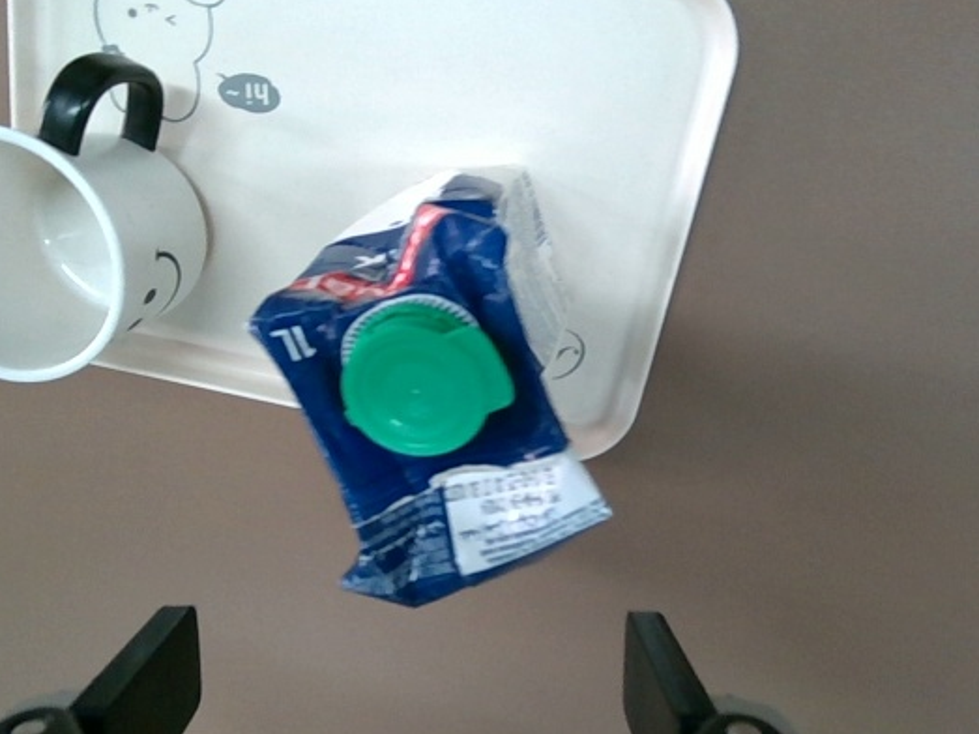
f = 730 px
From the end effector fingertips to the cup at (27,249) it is 27.9 centimetres.
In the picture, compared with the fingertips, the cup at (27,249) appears higher.
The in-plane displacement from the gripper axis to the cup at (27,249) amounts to 19.0 centimetres to the left and 9.3 centimetres up.
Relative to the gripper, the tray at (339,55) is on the left.
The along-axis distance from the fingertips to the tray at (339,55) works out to 17.2 centimetres.
